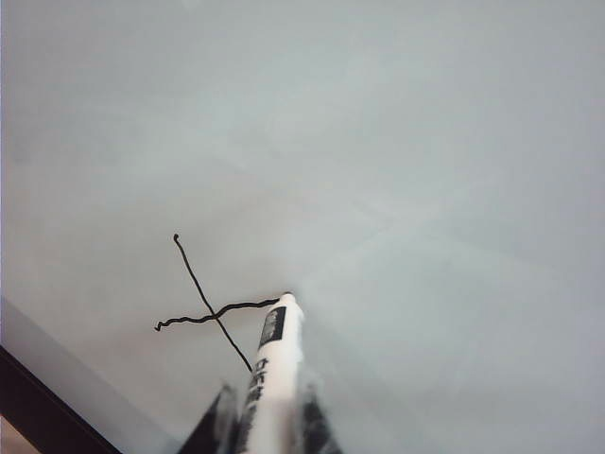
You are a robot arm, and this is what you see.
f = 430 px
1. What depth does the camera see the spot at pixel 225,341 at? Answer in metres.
0.225 metres.
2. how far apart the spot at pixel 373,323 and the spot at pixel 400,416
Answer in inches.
1.7 inches.
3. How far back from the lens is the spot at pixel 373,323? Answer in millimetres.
173 millimetres.
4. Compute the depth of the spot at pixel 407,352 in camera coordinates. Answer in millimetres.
169 millimetres.
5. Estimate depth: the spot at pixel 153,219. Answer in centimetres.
22.4 centimetres.
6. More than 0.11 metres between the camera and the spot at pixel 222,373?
Yep.
